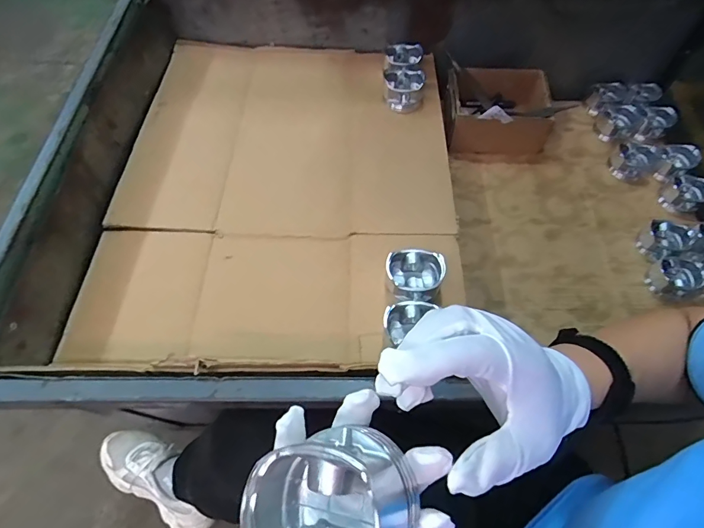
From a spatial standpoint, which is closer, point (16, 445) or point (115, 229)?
point (115, 229)

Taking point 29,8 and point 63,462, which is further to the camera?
point 29,8

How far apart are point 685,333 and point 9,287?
68.1 centimetres

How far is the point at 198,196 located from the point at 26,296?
248mm

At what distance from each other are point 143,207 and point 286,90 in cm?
33.4

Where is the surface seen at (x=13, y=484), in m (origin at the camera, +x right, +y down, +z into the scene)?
(-0.723, 0.474, 0.920)

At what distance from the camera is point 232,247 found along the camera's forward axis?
596mm

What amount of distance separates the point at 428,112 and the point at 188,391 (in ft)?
1.964

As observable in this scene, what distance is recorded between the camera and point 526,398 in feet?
0.745

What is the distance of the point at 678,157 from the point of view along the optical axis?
0.752 meters

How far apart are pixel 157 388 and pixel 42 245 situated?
0.832ft

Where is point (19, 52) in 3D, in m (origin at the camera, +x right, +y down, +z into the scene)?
(-1.280, -0.818, 1.655)

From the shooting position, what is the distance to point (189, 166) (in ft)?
2.200

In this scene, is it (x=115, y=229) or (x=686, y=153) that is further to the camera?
(x=686, y=153)

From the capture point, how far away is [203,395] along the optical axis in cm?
39.2

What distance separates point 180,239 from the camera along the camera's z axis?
23.99 inches

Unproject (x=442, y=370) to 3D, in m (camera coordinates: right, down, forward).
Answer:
(0.046, 0.053, 0.201)

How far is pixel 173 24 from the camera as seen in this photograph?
2.633 ft

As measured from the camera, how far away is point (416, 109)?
730 millimetres

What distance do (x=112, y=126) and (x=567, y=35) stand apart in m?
0.829

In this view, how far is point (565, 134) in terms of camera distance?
2.730ft

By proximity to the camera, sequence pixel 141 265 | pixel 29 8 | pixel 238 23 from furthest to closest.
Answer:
pixel 29 8, pixel 238 23, pixel 141 265

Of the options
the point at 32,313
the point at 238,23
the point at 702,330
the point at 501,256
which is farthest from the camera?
the point at 238,23
